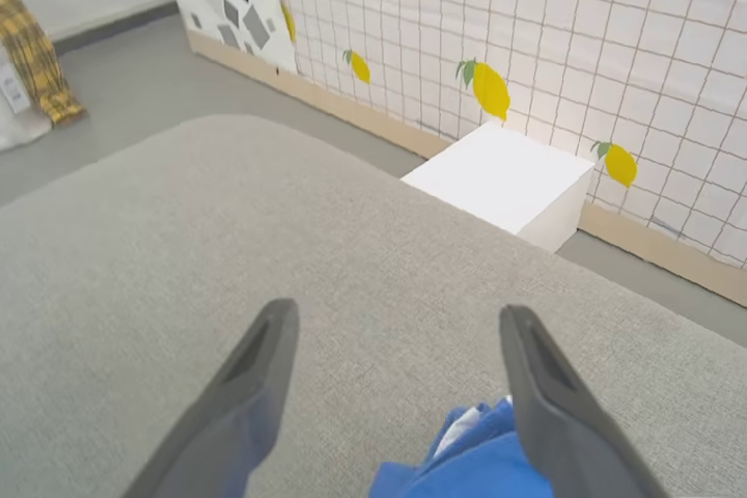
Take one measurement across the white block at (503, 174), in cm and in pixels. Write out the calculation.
True size ≈ 24.8 cm
Opposite edges: (448, 148), (580, 211)
Size in the image = √((580 - 448)² + (211 - 148)²) = 146 px
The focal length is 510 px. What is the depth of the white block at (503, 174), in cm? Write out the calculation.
Depth = focal length · true size / size in the image = 510 · 24.8 / 146 = 86.6 cm
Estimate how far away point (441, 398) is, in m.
0.301
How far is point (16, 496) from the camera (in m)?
0.279
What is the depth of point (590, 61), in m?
0.754
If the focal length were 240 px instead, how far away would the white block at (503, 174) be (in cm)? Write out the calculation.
Depth = focal length · true size / size in the image = 240 · 24.8 / 146 = 40.8 cm
